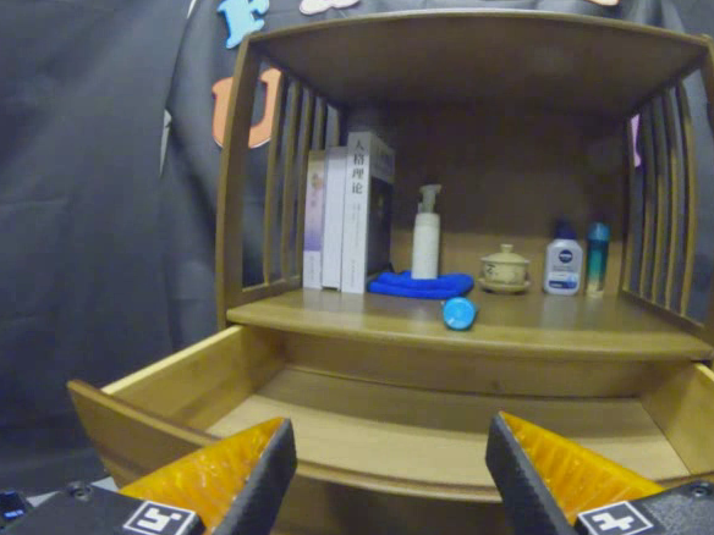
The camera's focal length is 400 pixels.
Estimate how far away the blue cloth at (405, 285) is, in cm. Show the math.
Real size ≈ 15.6 cm
Endpoints: (368, 285), (472, 285)
Size in the image = 472 − 368 = 104 px
Depth = focal length × real size ÷ size in the image = 400 × 15.6 ÷ 104 = 60.0 cm
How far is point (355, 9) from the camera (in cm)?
100.9
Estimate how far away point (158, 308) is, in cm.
100.6
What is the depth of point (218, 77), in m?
1.042
